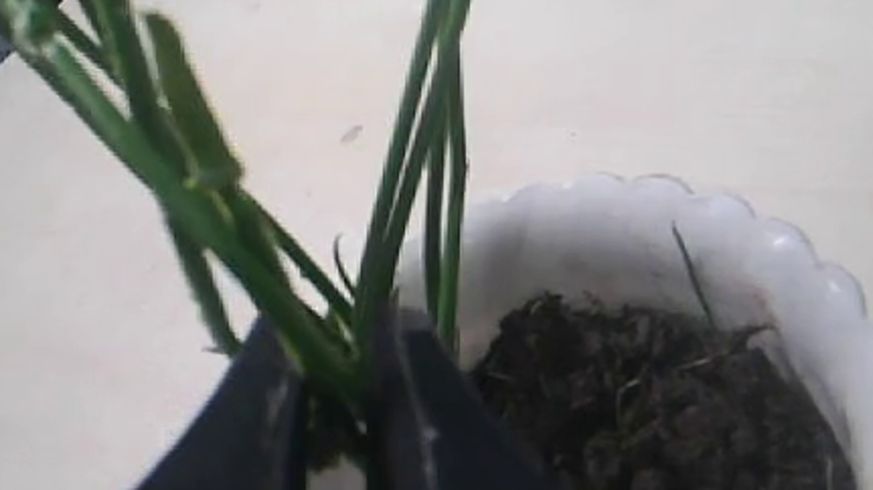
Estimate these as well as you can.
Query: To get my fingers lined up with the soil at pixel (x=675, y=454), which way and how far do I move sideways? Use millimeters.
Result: right 57 mm
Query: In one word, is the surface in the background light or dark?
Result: Light
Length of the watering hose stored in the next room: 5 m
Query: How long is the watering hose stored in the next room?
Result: 5 m
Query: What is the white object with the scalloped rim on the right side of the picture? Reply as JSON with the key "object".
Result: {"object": "pot"}
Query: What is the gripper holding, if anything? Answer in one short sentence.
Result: It is holding a plant by its green stems.
